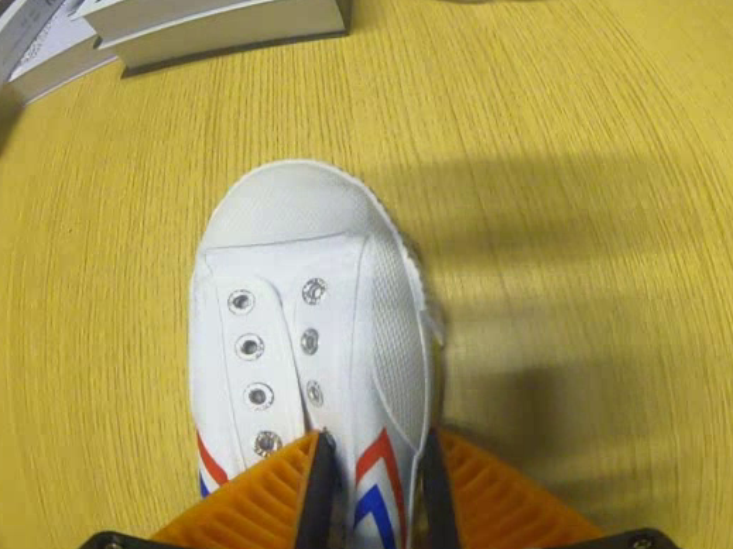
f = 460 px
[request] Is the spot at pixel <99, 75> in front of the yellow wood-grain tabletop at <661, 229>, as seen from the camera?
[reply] No
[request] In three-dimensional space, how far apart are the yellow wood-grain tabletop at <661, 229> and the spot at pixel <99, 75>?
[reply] 38.7 cm
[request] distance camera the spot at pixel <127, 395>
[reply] 20.9 cm
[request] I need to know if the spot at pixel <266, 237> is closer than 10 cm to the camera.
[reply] No
